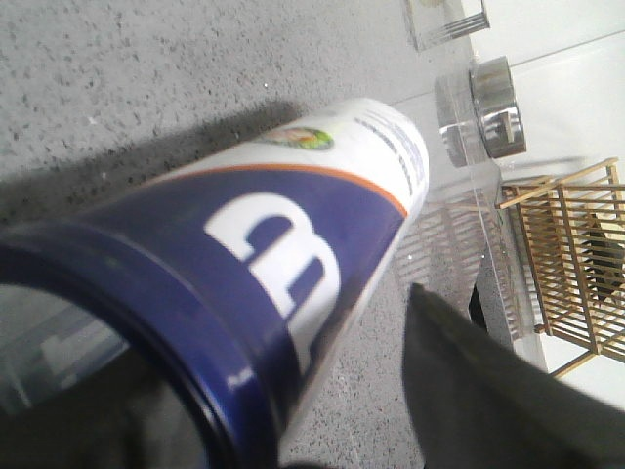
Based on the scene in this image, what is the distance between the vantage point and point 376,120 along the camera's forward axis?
208 mm

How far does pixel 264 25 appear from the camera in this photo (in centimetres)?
27.2

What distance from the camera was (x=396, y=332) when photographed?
0.367 meters

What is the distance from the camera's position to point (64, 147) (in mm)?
144

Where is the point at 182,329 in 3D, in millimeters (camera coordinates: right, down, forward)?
(-20, 18, 73)

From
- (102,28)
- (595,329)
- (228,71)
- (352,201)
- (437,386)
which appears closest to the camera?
(437,386)

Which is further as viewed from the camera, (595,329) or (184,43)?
(595,329)

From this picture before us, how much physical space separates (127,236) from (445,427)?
0.068 metres

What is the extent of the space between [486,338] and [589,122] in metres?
1.315

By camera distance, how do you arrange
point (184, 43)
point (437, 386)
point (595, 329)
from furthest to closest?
point (595, 329) > point (184, 43) > point (437, 386)

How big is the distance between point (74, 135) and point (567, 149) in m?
1.316

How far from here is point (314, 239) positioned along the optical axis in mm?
120

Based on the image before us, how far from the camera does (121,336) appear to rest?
0.073m

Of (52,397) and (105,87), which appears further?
(105,87)

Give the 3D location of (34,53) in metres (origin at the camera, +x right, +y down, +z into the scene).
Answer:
(-0.082, -0.047, 0.141)

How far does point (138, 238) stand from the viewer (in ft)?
0.269

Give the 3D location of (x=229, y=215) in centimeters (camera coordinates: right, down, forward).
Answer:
(-1.8, 0.1, 10.4)

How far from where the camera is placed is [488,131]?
111.6cm

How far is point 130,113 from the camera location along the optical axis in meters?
0.170

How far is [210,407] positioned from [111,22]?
14.9cm

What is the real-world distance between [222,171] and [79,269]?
5.4 centimetres

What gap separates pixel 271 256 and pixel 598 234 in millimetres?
1192

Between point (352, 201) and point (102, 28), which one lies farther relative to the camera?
point (102, 28)
